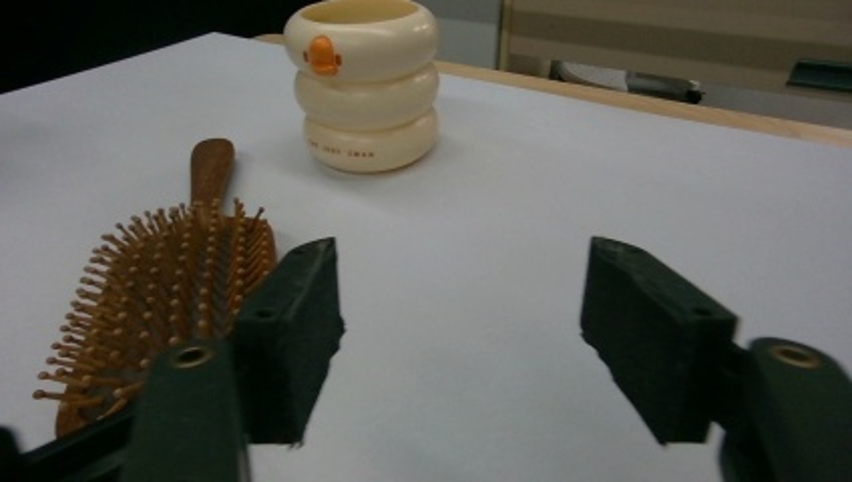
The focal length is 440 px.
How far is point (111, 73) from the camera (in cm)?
50.3
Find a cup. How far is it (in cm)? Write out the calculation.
Position in the image: (364, 85)
Edge pixels: (294, 86), (437, 86)
Size in the image = 437 - 294 = 143 px
True size ≈ 9.7 cm
Distance = focal length × true size / size in the image = 440 × 9.7 / 143 = 29.8 cm
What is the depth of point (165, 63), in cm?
52.8
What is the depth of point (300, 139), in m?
0.362
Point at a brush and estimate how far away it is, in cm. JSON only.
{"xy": [161, 292], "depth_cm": 18.6}
